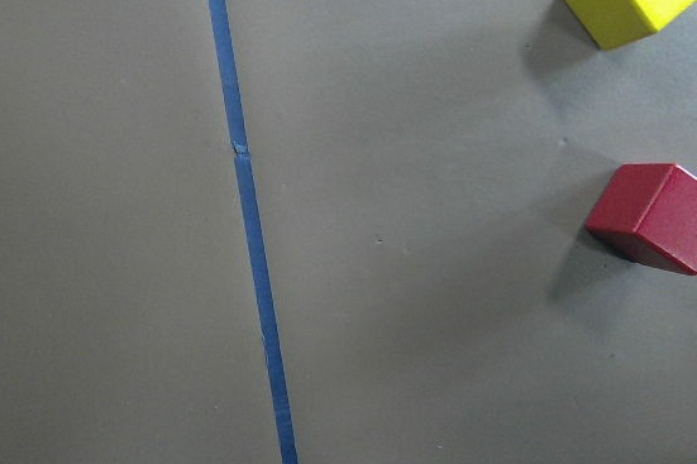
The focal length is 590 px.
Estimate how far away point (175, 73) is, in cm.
35.6
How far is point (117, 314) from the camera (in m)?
0.360
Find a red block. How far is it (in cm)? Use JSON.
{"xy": [644, 213], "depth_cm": 34.0}
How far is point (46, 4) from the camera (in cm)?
34.6
